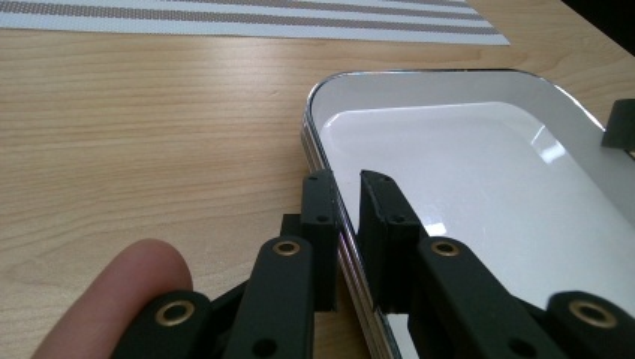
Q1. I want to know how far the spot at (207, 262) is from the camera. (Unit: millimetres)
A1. I'd say 118 mm.

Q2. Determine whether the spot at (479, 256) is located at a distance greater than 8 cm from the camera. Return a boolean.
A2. True

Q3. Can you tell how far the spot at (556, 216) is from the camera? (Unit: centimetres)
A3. 16.3 cm or so.

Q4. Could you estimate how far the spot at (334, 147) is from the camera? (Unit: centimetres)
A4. It's roughly 15.9 cm from the lens.

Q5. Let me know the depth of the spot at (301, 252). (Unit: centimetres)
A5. About 6.9 cm.

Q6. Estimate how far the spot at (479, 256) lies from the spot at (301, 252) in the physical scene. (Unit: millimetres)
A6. About 95 mm, straight-line.

